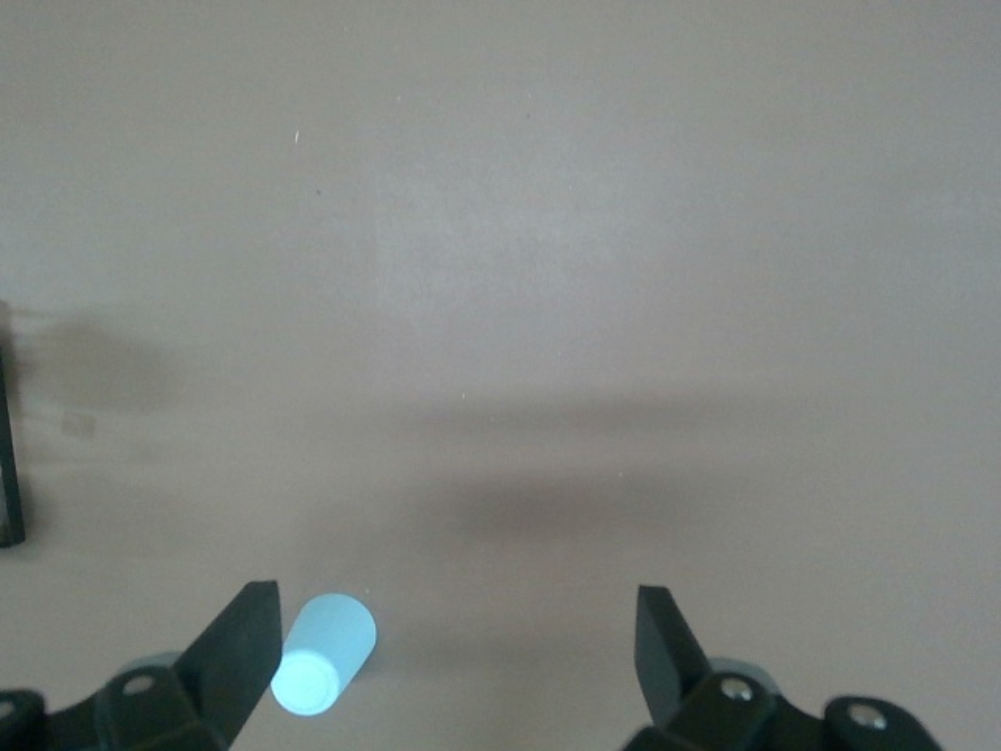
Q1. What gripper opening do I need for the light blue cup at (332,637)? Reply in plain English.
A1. The light blue cup at (332,637) measures 6.5 cm across.

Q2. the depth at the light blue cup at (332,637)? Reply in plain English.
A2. Relative to the camera, the light blue cup at (332,637) sits at a depth of 49.9 cm.

